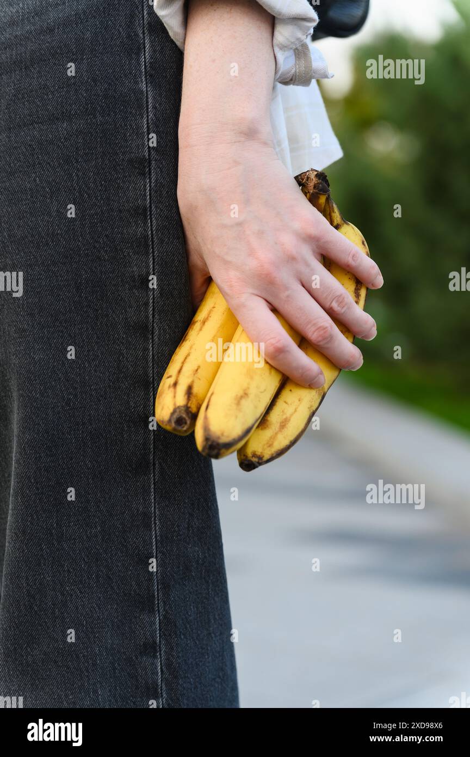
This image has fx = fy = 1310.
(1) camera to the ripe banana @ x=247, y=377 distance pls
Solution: The depth is 0.808 m.
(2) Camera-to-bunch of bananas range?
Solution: Somewhere near 0.806 m.
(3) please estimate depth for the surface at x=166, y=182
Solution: The camera is 0.829 m from the surface at x=166, y=182.
